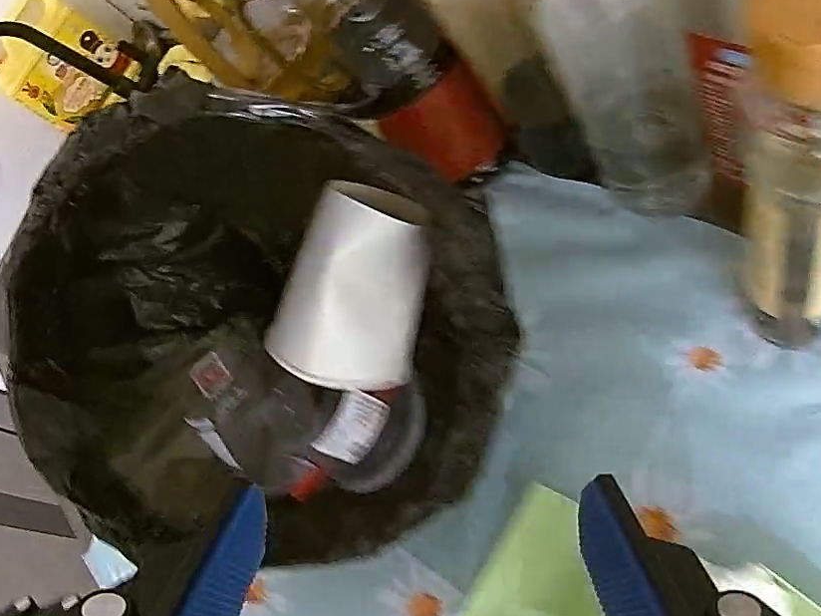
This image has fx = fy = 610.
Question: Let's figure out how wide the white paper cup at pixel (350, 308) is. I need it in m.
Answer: 0.066 meters

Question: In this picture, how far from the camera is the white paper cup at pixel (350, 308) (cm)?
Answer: 28.9 centimeters

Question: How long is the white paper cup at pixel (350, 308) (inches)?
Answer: 3.9 inches

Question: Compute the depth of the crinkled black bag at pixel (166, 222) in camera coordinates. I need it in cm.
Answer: 33.2 centimeters

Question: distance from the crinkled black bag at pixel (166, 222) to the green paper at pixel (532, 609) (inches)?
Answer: 11.3 inches

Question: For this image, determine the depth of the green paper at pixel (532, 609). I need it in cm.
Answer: 26.1 centimeters

